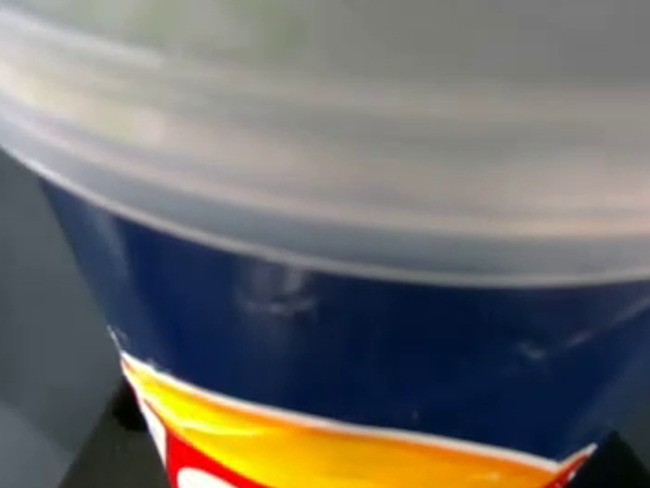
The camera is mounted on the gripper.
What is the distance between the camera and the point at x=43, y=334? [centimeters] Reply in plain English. The distance between the lens and the point at x=43, y=334 is 29.7 centimeters.
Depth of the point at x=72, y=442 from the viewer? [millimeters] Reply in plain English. In this image, the depth of the point at x=72, y=442 is roughly 255 millimeters.
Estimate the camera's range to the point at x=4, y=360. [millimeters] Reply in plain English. The z-distance from the camera to the point at x=4, y=360 is 286 millimeters.
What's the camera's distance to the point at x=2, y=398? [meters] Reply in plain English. Measured from the camera, the point at x=2, y=398 is 0.272 meters away.
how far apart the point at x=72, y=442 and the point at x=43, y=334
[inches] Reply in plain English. Measured point to point, the point at x=72, y=442 and the point at x=43, y=334 are 2.7 inches apart.
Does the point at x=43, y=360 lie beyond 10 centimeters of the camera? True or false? True.
